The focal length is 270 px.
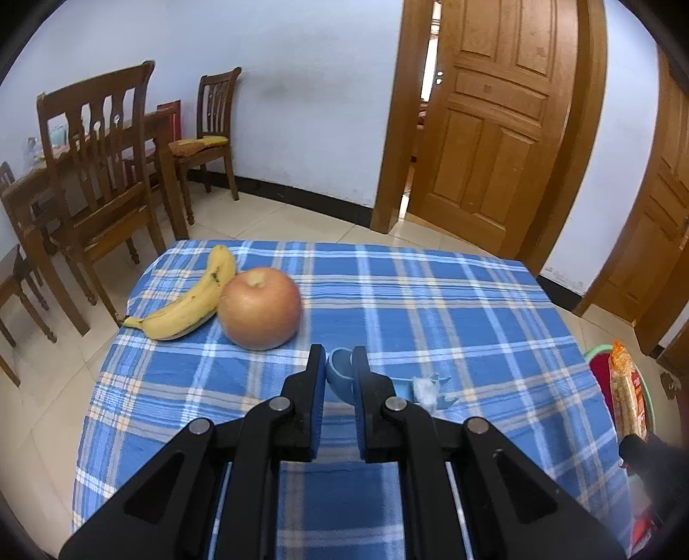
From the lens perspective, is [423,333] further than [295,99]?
No

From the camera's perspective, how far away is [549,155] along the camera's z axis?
0.922m

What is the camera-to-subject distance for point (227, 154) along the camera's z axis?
1.413 m

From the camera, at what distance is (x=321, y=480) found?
0.474ft

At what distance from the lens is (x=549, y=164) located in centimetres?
94.9

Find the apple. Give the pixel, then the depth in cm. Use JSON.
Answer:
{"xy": [260, 308], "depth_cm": 18.8}

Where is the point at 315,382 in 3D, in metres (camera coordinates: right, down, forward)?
(-0.009, 0.035, 0.089)

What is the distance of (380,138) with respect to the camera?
1154mm

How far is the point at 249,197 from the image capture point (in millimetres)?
1694

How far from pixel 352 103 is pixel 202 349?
131.2 centimetres

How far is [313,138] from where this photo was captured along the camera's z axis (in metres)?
1.303

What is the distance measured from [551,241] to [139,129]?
1777 mm

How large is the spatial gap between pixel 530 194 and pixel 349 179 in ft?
3.354

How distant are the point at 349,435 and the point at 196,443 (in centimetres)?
14.5

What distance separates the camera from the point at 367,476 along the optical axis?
14.8cm

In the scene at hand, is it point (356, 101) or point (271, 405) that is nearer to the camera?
point (271, 405)

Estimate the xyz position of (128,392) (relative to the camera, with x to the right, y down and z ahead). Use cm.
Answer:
(-18.6, 9.4, 16.1)

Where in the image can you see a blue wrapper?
[340, 377]

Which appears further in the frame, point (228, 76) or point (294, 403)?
point (228, 76)
